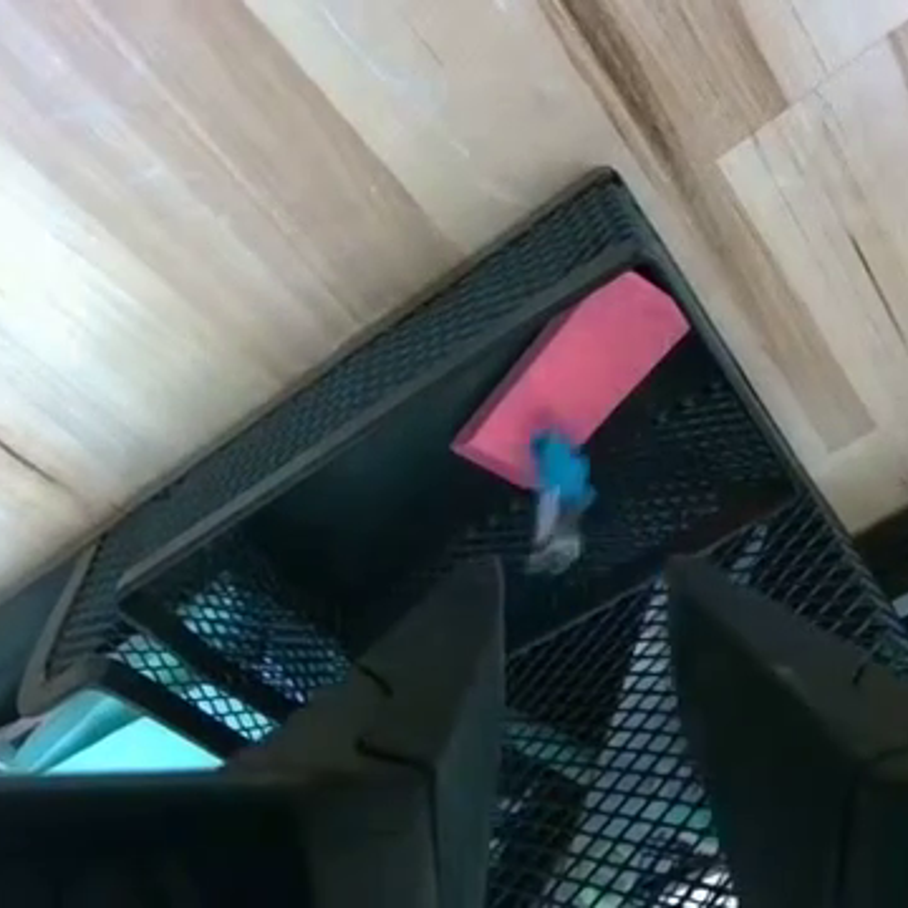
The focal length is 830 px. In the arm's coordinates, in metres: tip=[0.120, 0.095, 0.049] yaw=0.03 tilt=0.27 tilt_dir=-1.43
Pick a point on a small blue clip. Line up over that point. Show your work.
Small blue clip: pixel (556, 472)
Going straight down, the gripper lands at: (575, 392)
Error right in the image ≈ -0.003 m
Error up in the image ≈ -0.015 m
Image right, in the arm's axes = (cos(yaw), sin(yaw)) = (cos(0.03), sin(0.03)) = (1.000, 0.030)
Image up, in the arm's axes = (-sin(yaw), cos(yaw)) = (-0.030, 1.000)
Move = error right * image right + error up * image up = -0.003 * (1.000, 0.030) + (-0.015) * (-0.030, 1.000) = (-0.003, -0.015) m
Target = tip + move = (0.120, 0.095) + (-0.003, -0.015) = (0.117, 0.080) m
Length of the move = sqrt((-0.003)^2 + (-0.015)^2) = 0.015 m
Lined up already (within 0.02 m)? 0.015 < 0.02, so yes
